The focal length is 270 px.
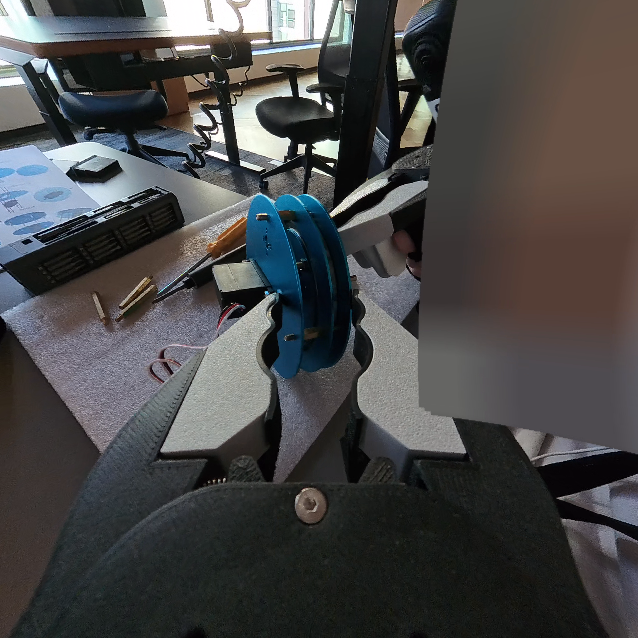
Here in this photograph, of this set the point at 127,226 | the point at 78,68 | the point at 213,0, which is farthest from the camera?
the point at 213,0

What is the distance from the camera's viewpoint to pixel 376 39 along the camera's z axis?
0.50m

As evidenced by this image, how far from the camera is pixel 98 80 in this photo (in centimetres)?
100.2

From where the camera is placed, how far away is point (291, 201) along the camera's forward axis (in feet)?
0.50

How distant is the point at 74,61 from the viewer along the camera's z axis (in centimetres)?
99.2

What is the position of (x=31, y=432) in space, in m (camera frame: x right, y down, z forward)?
(-0.191, 0.075, 0.177)

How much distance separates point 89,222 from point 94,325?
11.5cm

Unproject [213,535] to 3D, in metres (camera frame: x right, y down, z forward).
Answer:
(-0.018, 0.038, 0.046)

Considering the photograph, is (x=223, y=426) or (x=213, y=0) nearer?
(x=223, y=426)

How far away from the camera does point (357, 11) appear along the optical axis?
1.595 ft

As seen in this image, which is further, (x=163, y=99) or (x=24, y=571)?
(x=163, y=99)

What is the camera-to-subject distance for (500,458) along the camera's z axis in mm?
61

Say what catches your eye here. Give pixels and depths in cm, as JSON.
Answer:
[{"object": "grey foam mat", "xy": [103, 362], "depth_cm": 21.0}, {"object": "black servo", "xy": [234, 279], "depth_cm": 16.9}]

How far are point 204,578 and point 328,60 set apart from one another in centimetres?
224.2

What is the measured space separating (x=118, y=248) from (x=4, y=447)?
20.0 cm

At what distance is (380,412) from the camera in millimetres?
72

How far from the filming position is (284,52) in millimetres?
4163

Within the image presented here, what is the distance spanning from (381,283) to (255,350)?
22.0cm
